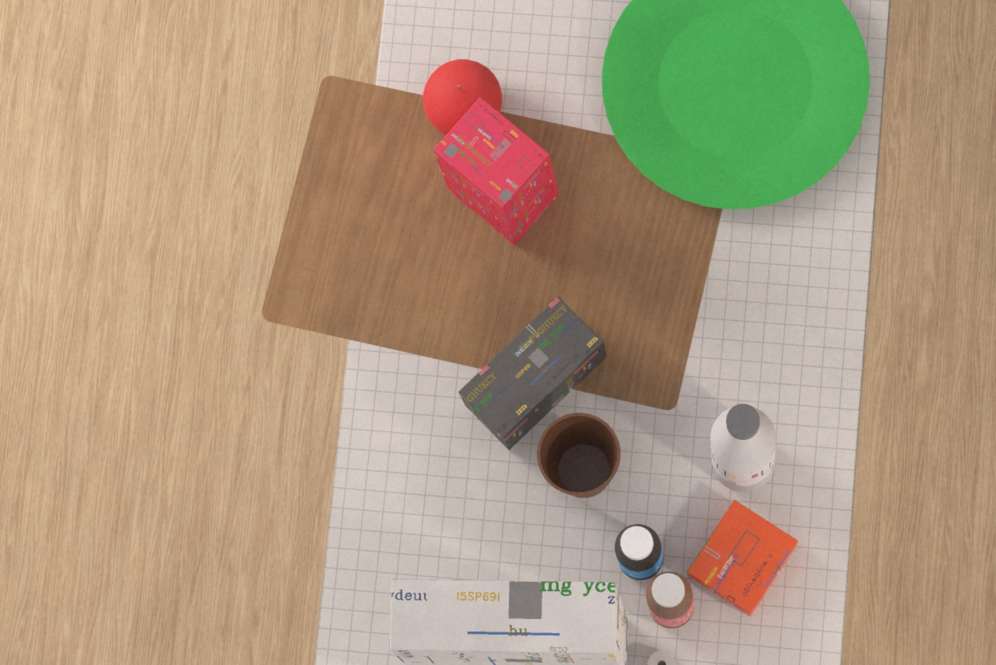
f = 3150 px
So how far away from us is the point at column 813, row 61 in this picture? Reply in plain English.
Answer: Its depth is about 3.10 m.
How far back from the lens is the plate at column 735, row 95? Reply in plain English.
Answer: 3.10 m, roughly.
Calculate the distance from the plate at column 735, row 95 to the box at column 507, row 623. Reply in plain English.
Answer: Roughly 0.65 m.
